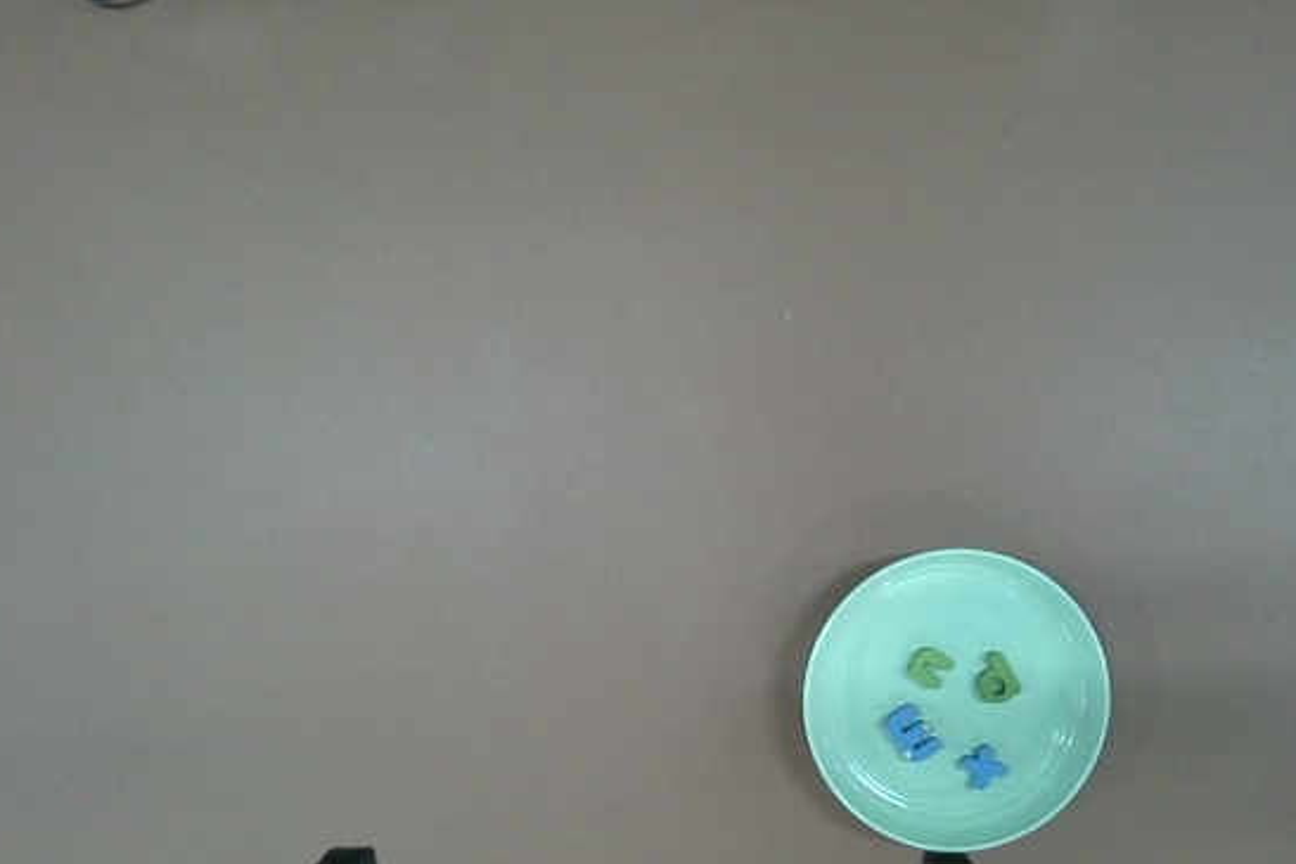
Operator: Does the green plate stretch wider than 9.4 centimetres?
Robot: Yep.
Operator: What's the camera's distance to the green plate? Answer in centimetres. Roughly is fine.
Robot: ~61 centimetres.
